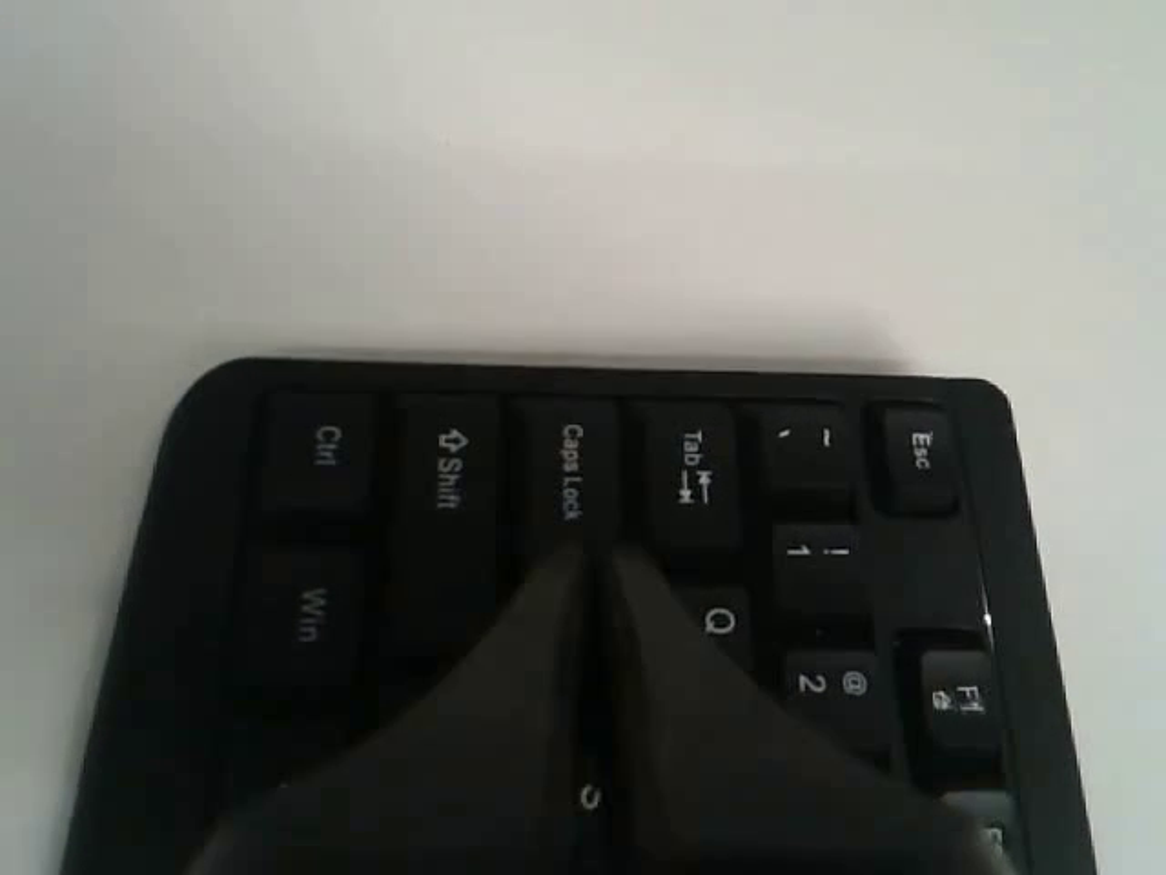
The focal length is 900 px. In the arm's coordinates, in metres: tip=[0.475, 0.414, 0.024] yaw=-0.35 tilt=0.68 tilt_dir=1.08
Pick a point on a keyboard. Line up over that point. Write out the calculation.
Keyboard: pixel (363, 474)
Spot straight below the gripper: (568, 660)
Gap right in the picture ≈ -0.033 m
Gap up in the picture ≈ 0.026 m
Picture right, in the arm's axes = (cos(yaw), sin(yaw)) = (cos(-0.35), sin(-0.35)) = (0.939, -0.343)
Picture up, in the arm's axes = (-sin(yaw), cos(yaw)) = (0.343, 0.939)
Move = gap right × picture right + gap up × picture up = -0.033 × (0.939, -0.343) + 0.026 × (0.343, 0.939) = (-0.022, 0.036) m
New position = tip + move = (0.475, 0.414) + (-0.022, 0.036) = (0.453, 0.450) m
Length of the move = √((-0.022)² + 0.036²) = 0.042 m
Lined up already (within 0.02 m)? 0.042 ≥ 0.02, so no
